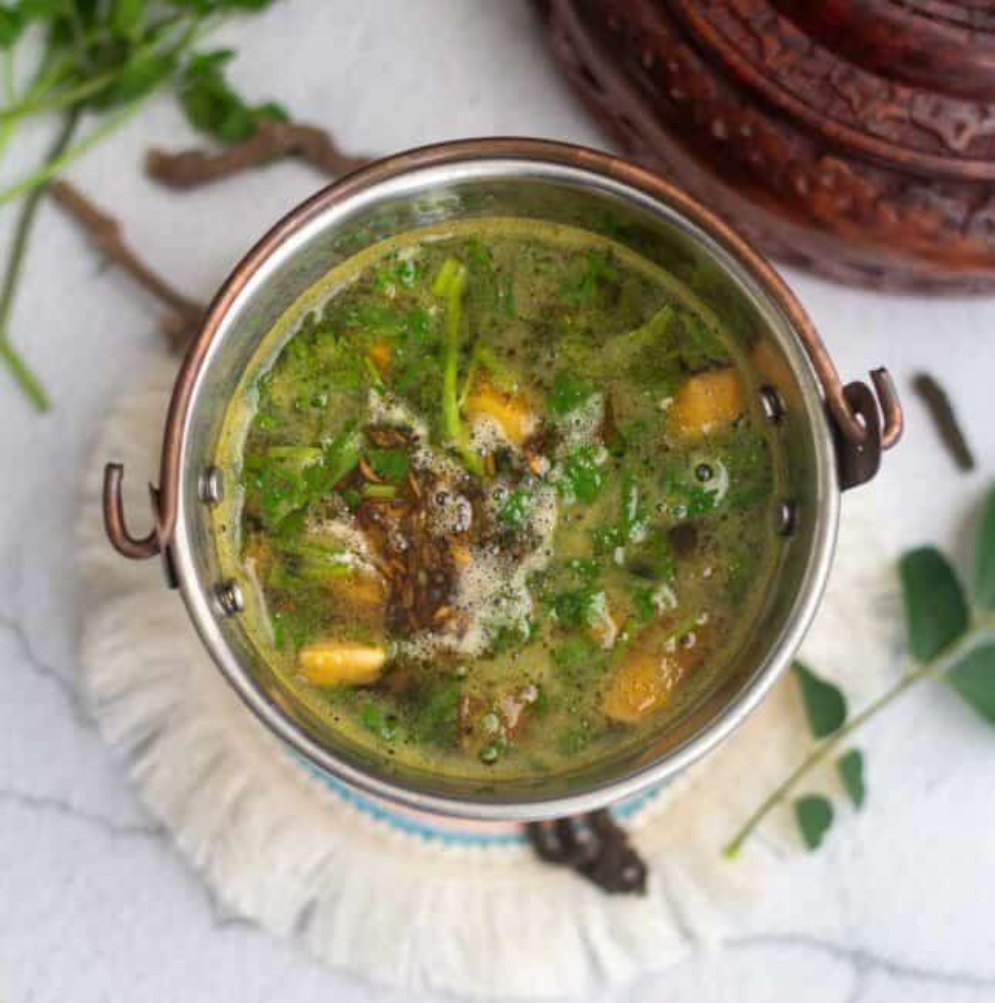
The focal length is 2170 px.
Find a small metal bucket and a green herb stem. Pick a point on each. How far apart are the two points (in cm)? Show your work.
Small metal bucket: pixel (597, 207), depth ≈ 38.9 cm
Green herb stem: pixel (451, 360), depth ≈ 40.0 cm
Offset across the image ≈ 3.8 cm
Depth offset = 40.0 - 38.9 = 1.1 cm
Distance = √(offset across the image² + depth offset²) = √(3.8² + 1.1²) = 4.0 cm
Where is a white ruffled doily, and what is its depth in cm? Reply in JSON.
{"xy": [400, 863], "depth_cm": 43.9}
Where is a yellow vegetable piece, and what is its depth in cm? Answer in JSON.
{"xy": [651, 673], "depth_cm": 39.7}
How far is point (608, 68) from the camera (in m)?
0.42
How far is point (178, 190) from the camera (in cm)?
45.8
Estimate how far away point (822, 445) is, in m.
0.37
